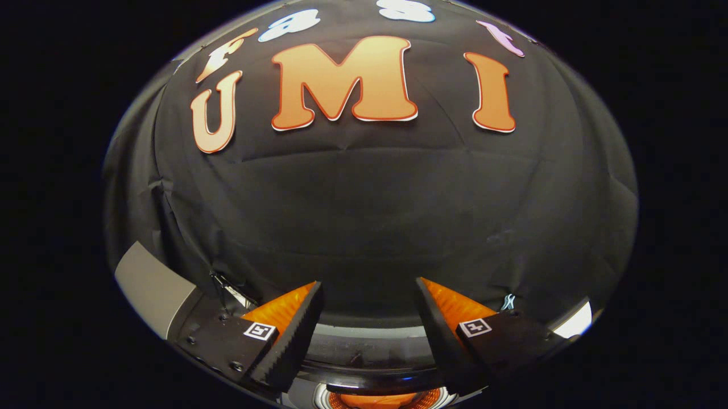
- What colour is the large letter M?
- Orange.
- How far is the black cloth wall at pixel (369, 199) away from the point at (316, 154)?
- roughly 0.194 meters
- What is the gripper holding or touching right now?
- The gripper isn't holding or touching anything.
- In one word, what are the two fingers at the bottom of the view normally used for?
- Gripping
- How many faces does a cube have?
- A cube has six faces.
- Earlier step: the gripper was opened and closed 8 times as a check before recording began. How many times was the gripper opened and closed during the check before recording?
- 8 times.
